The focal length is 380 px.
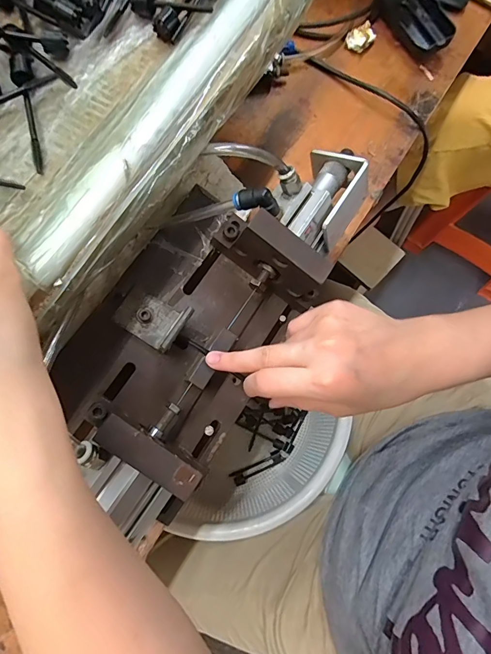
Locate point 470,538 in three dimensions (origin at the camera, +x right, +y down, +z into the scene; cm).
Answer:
(12.7, 12.0, 21.6)

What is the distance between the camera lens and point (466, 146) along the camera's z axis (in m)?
0.600

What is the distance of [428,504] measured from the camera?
301mm

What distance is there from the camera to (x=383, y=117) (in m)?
0.453

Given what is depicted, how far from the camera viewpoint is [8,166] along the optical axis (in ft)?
0.834

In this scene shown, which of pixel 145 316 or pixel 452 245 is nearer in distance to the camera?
pixel 145 316

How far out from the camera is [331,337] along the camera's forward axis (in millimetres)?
236

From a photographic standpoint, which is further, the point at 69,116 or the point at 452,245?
the point at 452,245

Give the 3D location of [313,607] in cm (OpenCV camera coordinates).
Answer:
(7.4, 30.7, 41.8)

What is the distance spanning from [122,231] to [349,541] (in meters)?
0.342

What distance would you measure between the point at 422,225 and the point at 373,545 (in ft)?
3.279

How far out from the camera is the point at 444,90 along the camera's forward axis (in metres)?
0.469

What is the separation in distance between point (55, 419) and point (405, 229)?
117.7cm

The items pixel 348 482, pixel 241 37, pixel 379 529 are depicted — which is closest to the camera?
pixel 241 37

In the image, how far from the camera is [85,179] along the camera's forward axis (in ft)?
0.760

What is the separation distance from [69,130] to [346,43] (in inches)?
15.64

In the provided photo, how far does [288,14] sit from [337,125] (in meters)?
0.163

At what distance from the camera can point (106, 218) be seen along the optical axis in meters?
0.235

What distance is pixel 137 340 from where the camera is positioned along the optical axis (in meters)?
0.310

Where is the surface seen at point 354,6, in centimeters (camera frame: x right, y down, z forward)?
(14.3, -42.2, 50.1)

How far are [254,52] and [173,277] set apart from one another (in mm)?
180

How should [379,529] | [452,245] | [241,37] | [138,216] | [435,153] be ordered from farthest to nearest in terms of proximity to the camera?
1. [452,245]
2. [435,153]
3. [379,529]
4. [241,37]
5. [138,216]

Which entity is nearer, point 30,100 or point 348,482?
point 30,100
